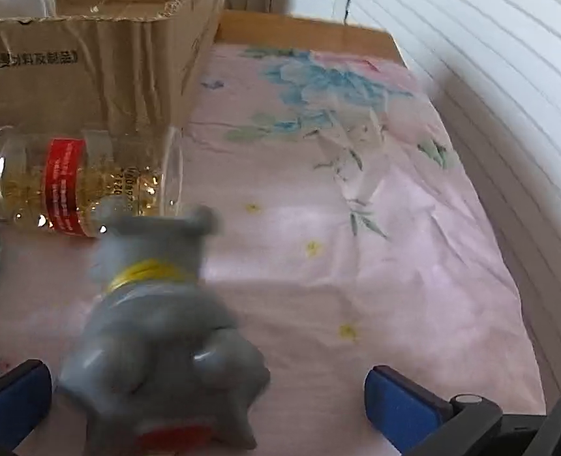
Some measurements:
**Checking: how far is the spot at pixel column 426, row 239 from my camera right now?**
Looks like 0.204 m.

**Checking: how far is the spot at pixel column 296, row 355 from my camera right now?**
Looks like 0.159 m.

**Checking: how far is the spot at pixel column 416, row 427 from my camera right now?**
Looks like 0.104 m.

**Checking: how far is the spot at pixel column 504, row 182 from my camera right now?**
Looks like 0.398 m.

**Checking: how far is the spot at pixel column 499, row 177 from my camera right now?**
Looks like 0.406 m.

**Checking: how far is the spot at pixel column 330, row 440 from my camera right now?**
Looks like 0.138 m.

